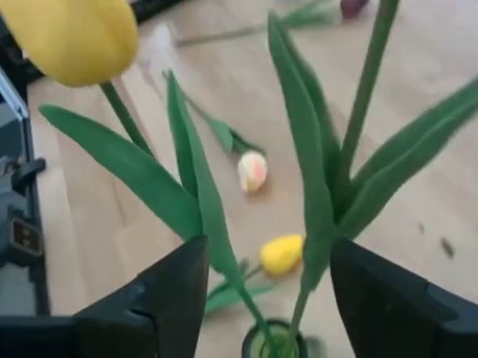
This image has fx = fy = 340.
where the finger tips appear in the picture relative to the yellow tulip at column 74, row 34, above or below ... Below
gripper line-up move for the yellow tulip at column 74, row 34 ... Left by 6 cm, up by 6 cm
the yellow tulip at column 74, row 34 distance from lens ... 10 cm
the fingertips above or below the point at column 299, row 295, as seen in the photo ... Above
